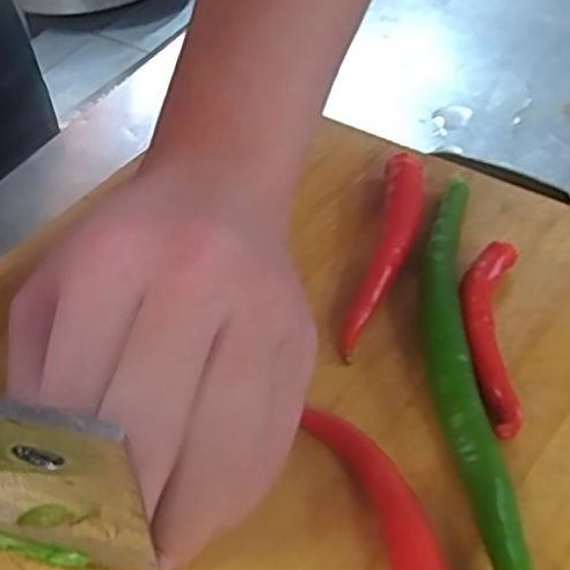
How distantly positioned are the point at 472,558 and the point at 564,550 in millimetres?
24

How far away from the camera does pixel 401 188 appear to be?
0.902 feet

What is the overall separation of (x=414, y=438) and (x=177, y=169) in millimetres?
117

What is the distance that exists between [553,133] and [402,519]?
23.4 centimetres

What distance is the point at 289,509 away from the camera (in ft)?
0.65

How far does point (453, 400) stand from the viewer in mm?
213

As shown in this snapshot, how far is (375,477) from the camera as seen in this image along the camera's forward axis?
0.20 m

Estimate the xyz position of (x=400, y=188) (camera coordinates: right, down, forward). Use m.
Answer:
(0.042, -0.036, 0.276)

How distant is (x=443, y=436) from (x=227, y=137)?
0.388ft

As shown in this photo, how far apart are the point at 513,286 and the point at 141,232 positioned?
0.14 m

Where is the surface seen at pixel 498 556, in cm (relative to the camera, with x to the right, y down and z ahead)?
(5.3, 6.9, 18.0)

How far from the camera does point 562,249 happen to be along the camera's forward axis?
0.876 feet

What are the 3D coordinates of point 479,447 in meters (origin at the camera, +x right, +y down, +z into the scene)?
(0.053, 0.046, 0.202)

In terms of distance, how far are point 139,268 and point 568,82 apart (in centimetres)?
29.2

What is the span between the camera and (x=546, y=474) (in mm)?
206

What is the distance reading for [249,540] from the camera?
19.1 centimetres

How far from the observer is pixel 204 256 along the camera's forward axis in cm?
16.9

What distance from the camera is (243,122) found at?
0.24 meters
